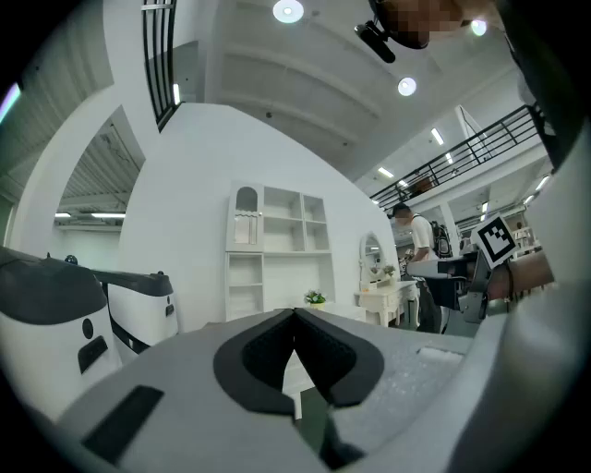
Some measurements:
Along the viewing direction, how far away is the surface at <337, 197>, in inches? Approximately 81.4in.
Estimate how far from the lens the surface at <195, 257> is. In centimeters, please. Approximately 110.6cm.
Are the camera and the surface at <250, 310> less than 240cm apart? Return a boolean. True
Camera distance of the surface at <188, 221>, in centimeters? Approximately 115.4cm.
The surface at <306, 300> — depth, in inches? Approximately 40.8in.
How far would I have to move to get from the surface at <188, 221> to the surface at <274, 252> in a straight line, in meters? Approximately 0.897m.
